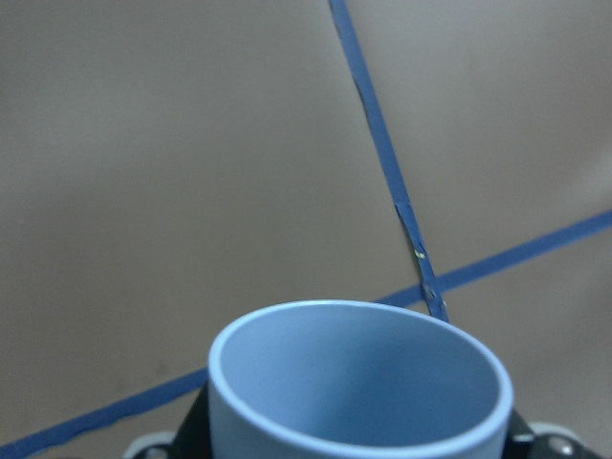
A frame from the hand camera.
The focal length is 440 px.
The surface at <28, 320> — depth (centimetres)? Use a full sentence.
From where the picture was taken, the surface at <28, 320> is about 19.9 cm away.
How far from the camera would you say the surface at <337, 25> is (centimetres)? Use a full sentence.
The distance between the lens and the surface at <337, 25> is 24.1 cm.
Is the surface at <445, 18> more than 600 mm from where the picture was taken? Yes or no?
no
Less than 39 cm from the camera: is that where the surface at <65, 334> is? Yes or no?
yes
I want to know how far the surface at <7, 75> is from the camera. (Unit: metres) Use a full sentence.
From where the picture was taken, the surface at <7, 75> is about 0.199 m away.
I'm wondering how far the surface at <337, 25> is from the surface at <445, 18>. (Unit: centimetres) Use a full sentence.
The vector from the surface at <445, 18> to the surface at <337, 25> has a length of 6.9 cm.
